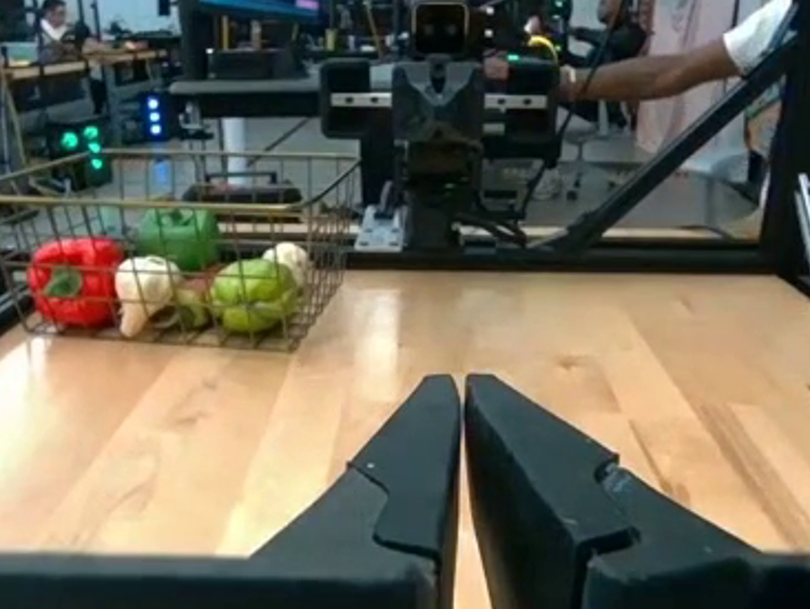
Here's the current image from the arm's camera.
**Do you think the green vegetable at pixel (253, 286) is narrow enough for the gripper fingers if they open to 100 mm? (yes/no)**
Yes

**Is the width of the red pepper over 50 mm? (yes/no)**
Yes

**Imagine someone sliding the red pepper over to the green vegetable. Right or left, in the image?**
right

